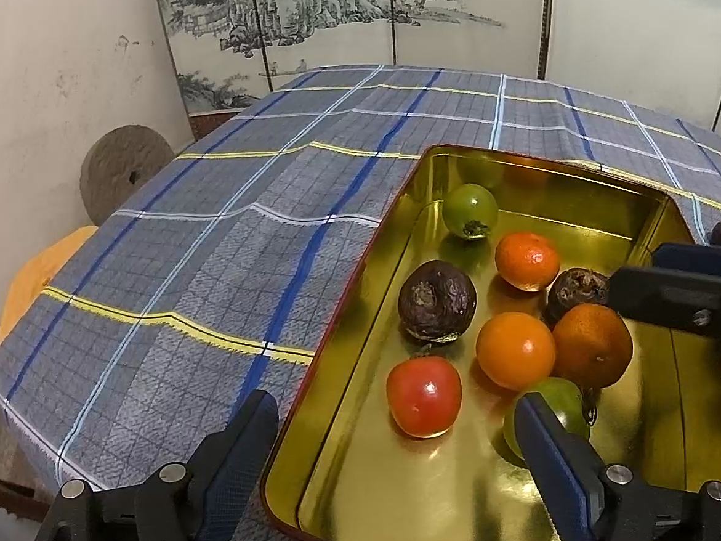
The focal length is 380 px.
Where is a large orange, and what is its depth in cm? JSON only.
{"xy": [592, 344], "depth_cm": 15.0}
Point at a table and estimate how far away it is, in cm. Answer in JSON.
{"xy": [195, 260], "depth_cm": 24.0}
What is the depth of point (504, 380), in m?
0.16
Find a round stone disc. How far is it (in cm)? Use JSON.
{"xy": [122, 174], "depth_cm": 114.8}
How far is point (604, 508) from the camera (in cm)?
6.2
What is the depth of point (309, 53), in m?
1.09
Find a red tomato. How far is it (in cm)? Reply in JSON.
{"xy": [423, 395], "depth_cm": 14.5}
